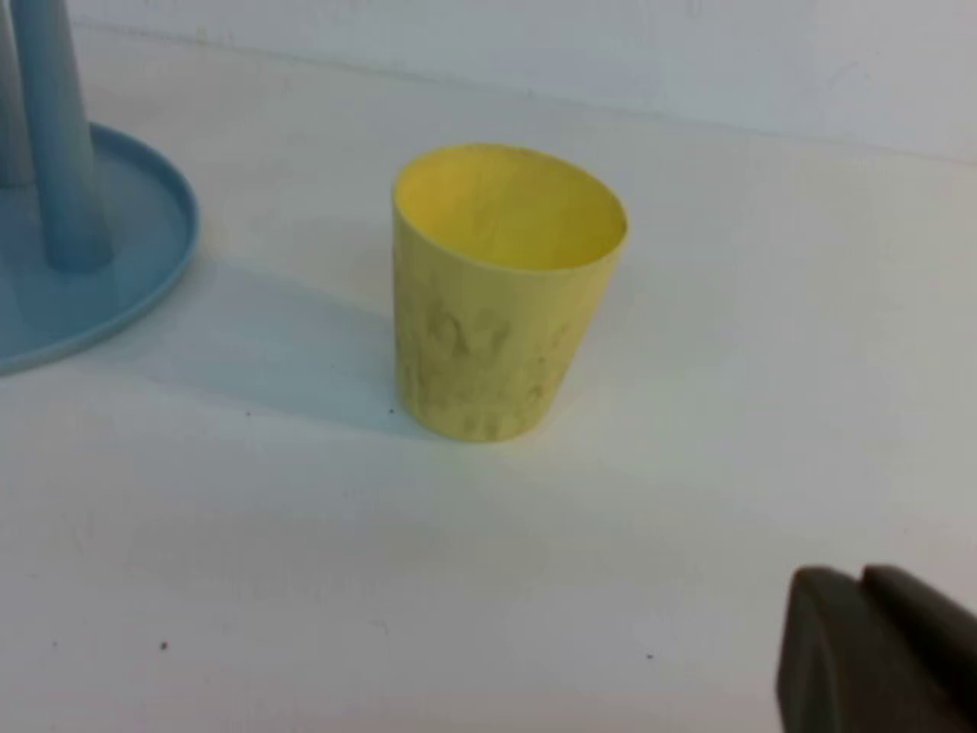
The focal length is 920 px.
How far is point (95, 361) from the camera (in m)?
0.33
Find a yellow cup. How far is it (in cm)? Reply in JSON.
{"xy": [499, 289], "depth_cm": 27.2}
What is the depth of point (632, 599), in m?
0.30
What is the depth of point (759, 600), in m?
0.31
